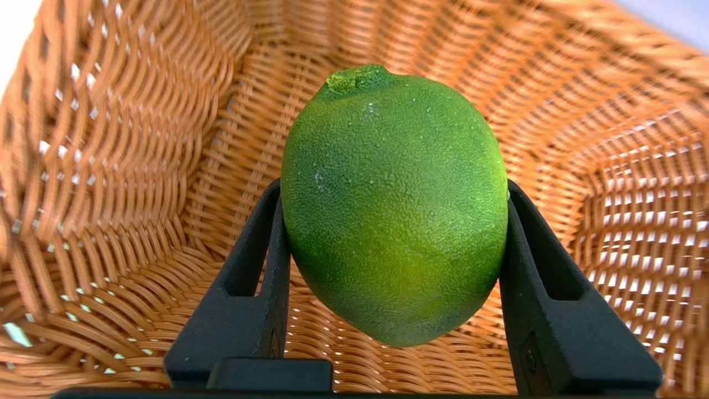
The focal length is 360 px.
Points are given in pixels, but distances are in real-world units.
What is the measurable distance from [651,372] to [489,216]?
43 mm

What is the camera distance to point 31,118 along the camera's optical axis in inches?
4.08

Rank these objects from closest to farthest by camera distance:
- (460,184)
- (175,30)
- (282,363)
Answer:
(282,363)
(460,184)
(175,30)

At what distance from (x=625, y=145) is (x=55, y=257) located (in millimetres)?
264

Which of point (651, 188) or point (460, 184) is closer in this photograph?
point (460, 184)

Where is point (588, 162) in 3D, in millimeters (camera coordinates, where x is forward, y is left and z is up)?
(216, -140, 24)

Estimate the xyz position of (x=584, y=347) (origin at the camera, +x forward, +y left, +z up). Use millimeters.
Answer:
(70, -44, -29)

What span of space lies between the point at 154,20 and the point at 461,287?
0.462 feet

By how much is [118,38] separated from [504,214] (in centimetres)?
13.8

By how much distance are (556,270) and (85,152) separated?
0.151 meters

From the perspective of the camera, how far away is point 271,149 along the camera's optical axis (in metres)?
0.190

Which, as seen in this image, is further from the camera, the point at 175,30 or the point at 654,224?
the point at 654,224

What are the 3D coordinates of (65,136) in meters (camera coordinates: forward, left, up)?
(0.114, 0.093, 0.021)

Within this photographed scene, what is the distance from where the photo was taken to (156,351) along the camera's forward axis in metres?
0.122

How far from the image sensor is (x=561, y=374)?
2.71 inches

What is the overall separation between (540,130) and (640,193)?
0.066 m

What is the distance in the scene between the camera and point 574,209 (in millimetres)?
226

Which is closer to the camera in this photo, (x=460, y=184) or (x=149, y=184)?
(x=460, y=184)

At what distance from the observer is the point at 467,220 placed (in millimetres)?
88

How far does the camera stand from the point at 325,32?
0.608ft

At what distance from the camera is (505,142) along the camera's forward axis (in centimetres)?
21.7

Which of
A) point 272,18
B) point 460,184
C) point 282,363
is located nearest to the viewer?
point 282,363

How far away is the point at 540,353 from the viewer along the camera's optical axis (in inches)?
3.07
